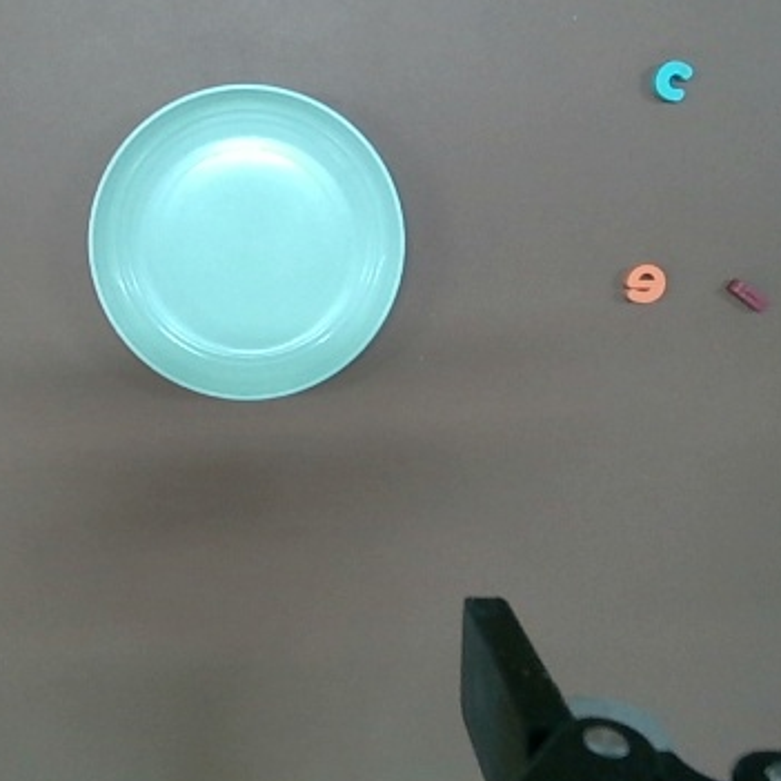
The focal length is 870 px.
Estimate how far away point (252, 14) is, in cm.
54.2
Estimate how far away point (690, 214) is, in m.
0.56
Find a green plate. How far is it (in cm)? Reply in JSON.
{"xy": [245, 243], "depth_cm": 55.7}
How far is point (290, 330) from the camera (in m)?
0.56
